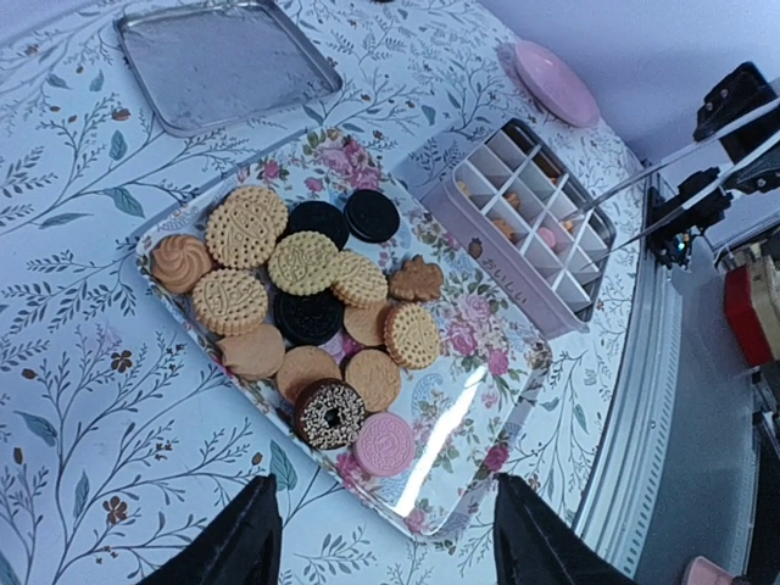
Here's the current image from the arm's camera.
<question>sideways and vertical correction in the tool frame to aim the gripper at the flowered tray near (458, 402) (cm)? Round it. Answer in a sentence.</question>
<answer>To line the gripper up with the flowered tray near (458, 402) in its own frame, it should move 5 cm to the right and 13 cm down.</answer>
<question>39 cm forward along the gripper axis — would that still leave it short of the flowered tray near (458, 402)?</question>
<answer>no</answer>
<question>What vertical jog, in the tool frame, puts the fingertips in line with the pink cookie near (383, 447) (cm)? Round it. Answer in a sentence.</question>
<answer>The gripper's vertical error to the pink cookie near (383, 447), expressed in its own frame, is 12 cm down.</answer>
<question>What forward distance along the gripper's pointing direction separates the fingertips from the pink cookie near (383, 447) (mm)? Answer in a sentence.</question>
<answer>The approach-axis offset between the TCP and the pink cookie near (383, 447) is 128 mm.</answer>
